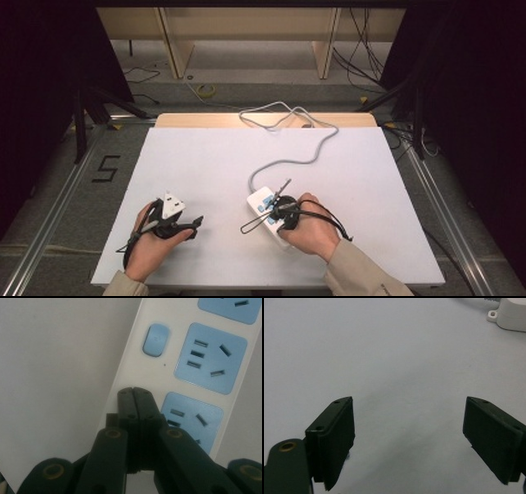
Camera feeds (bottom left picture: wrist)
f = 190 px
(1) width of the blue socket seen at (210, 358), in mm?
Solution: roughly 34 millimetres
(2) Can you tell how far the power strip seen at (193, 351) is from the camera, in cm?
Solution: roughly 10.7 centimetres
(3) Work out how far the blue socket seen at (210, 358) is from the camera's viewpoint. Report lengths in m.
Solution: roughly 0.107 metres
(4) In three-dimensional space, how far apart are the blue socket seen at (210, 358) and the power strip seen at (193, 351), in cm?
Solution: roughly 1.1 centimetres
